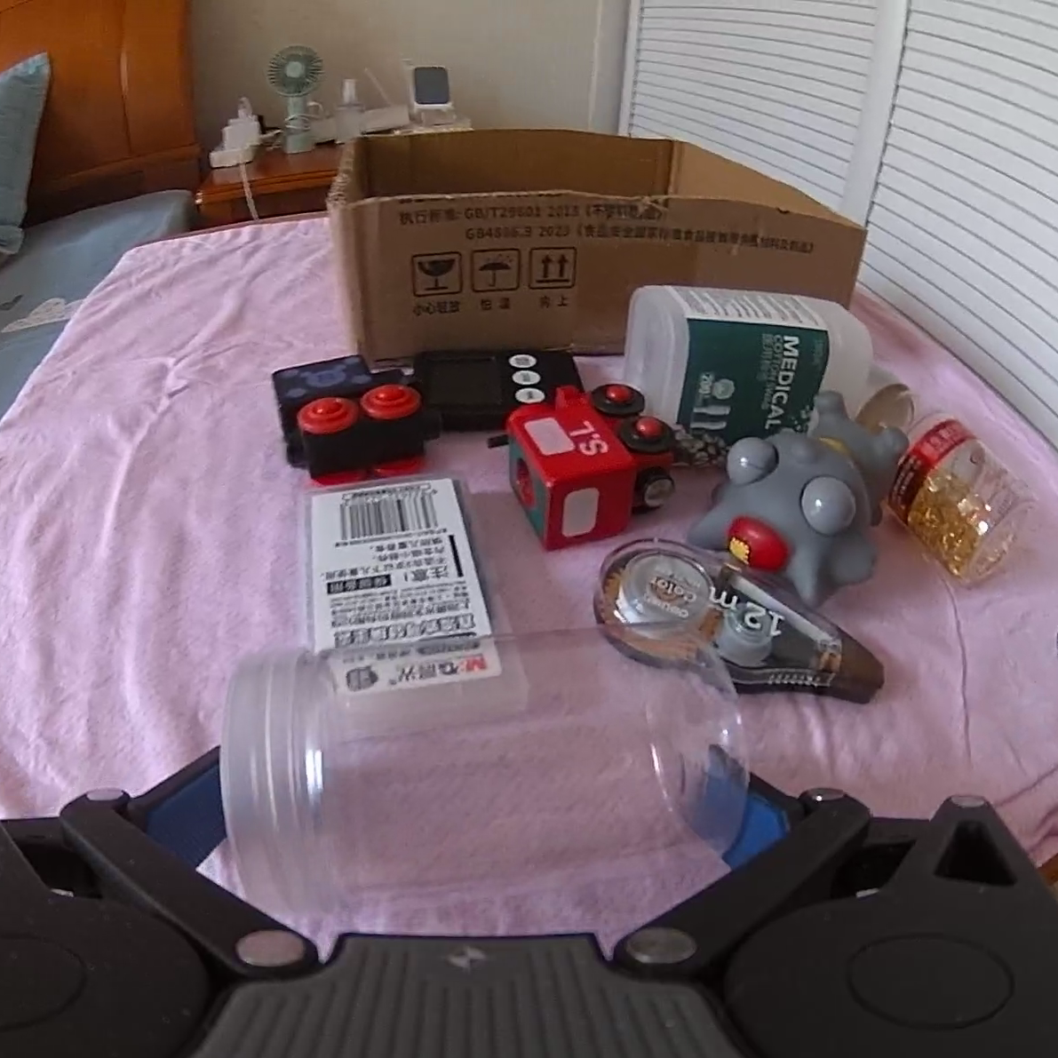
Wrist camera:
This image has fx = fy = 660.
Operator: In terms of width, is the red toy car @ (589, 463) larger than 8.9 centimetres? Answer yes or no.
Robot: No
Operator: Which way across the photo must the cardboard box @ (510, 238) be dragged so that it reaches the grey toy? Answer right or left.
Robot: Right
Operator: Compared to the red toy car, is the grey toy more to the left or to the right in this photo?
Robot: Right
Operator: Image question: is the cardboard box @ (510, 238) up or down from the grey toy?
Robot: Up
Operator: Down or up: in the picture, where is the cardboard box @ (510, 238) compared with the red toy car?
Robot: Up
